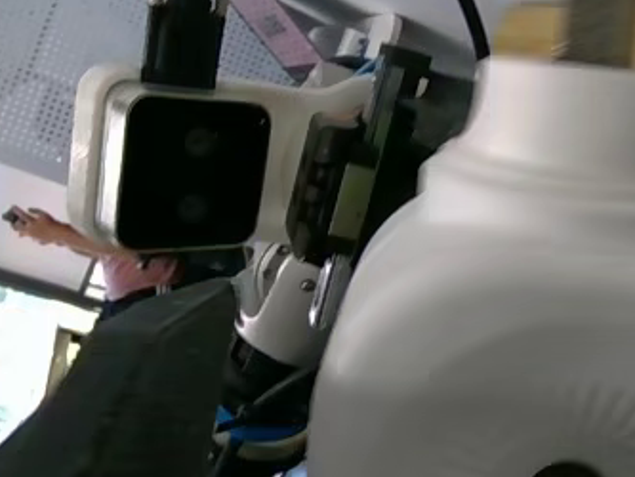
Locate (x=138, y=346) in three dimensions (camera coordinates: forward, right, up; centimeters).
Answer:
(7.8, -1.8, -1.1)

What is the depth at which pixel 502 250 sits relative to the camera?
7.3cm

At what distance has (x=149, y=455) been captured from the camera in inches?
2.91

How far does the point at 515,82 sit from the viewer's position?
0.077 m

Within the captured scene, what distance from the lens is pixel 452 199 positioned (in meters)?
0.080

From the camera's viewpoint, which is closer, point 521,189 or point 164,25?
point 521,189

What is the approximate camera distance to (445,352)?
7.3 centimetres

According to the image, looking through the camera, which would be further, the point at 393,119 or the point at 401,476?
the point at 393,119

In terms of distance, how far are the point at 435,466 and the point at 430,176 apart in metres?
0.032

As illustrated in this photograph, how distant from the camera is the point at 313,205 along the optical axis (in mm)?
197

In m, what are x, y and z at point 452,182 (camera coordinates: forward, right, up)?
(0.080, 0.015, 0.006)

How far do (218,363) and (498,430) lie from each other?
0.119 ft

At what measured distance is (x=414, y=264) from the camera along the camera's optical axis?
0.254 ft

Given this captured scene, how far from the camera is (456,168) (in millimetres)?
80

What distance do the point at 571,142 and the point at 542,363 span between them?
2.3cm

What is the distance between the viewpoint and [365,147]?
0.634ft

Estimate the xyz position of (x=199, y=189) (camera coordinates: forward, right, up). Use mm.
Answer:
(209, -31, 13)

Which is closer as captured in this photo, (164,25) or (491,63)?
(491,63)

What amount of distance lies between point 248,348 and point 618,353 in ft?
0.977

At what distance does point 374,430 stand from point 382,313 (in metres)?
0.012
